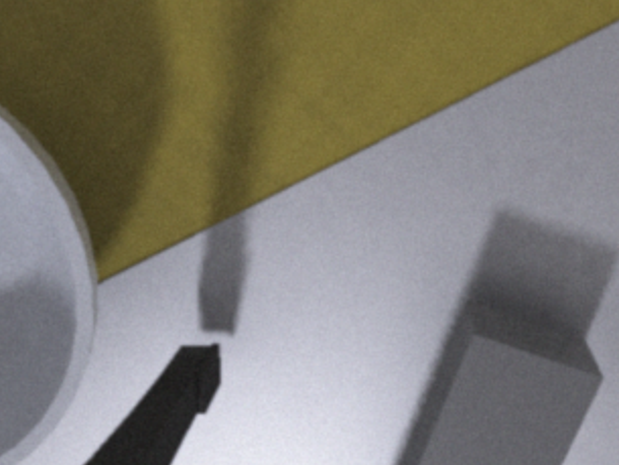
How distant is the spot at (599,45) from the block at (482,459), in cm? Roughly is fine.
Just about 9 centimeters.

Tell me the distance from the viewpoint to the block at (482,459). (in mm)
Roughly 172 millimeters from the viewpoint.

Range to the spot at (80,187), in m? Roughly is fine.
It's 0.19 meters away.

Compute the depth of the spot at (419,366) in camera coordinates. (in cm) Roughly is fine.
Somewhere near 19 centimeters.

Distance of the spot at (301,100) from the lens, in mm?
174 millimeters.

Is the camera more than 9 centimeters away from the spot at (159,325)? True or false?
True

